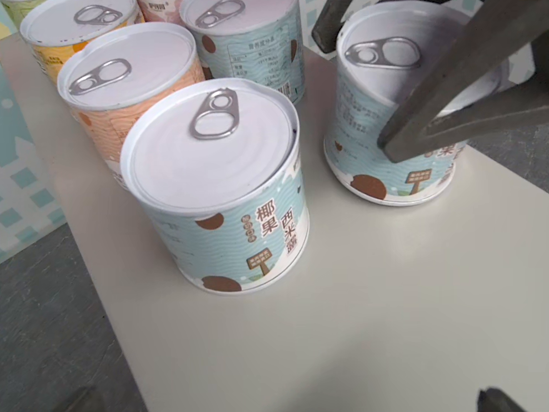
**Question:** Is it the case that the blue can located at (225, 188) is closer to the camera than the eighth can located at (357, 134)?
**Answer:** Yes.

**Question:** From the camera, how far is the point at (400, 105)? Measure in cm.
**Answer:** About 14.9 cm.

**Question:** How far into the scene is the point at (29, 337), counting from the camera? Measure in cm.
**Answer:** About 57.9 cm.

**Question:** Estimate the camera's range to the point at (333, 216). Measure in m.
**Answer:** About 0.201 m.

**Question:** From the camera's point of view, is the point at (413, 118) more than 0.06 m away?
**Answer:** Yes.

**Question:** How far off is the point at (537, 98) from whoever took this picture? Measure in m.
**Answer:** About 0.132 m.

